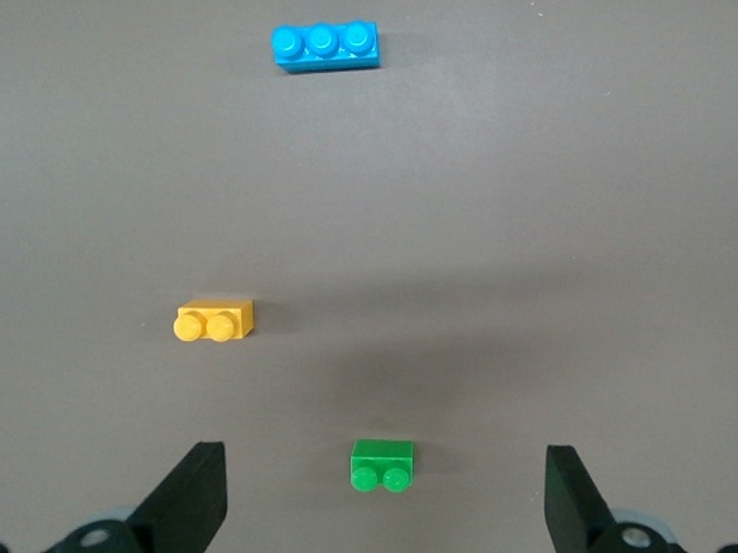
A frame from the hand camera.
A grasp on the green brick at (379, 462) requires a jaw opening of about 2.5 inches.
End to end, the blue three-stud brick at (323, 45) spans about 3.7 inches.
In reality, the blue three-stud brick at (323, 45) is 1.6 inches wide.
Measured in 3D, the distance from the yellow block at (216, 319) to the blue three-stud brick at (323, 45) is 10.8 inches.
